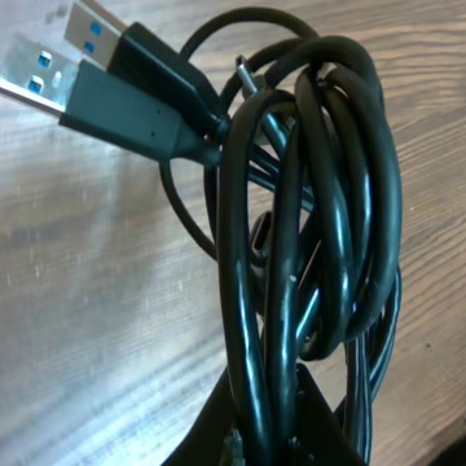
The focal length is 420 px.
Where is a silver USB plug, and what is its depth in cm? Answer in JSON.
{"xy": [36, 77], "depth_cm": 8.2}
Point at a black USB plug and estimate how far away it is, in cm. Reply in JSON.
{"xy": [102, 108], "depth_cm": 8.9}
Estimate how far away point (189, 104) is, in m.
0.101
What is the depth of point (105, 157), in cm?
23.6
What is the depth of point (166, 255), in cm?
25.5
